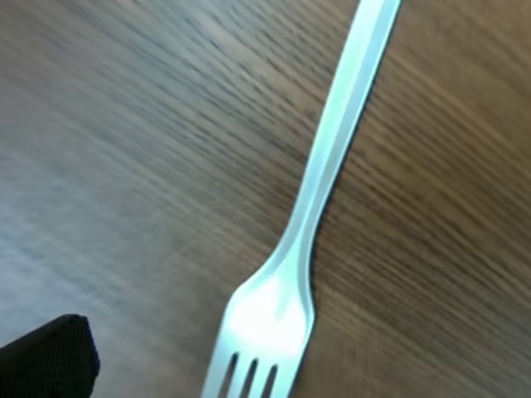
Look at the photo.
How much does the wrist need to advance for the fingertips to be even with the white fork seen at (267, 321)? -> roughly 4.9 cm
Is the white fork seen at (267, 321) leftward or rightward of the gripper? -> left
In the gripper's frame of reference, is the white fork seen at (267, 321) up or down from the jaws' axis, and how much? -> down 4.2 cm
